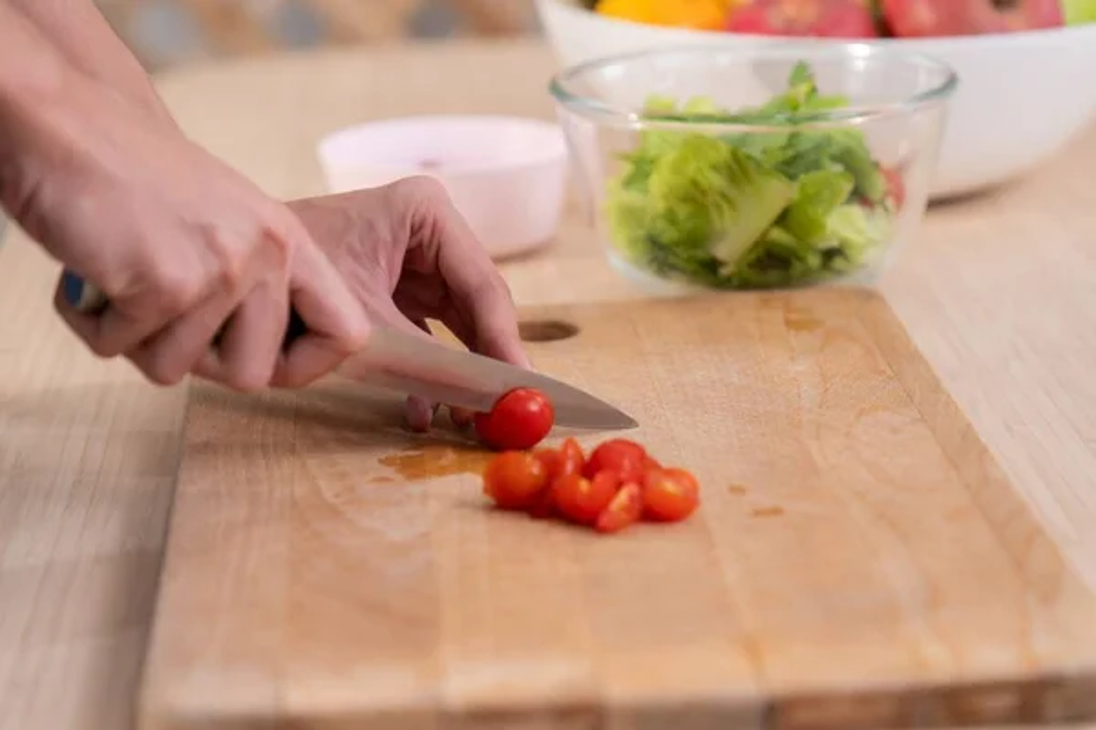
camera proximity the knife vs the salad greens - the knife
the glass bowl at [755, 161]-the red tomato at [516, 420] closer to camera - the red tomato
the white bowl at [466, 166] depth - 54.9 inches
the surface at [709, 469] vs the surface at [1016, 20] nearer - the surface at [709, 469]
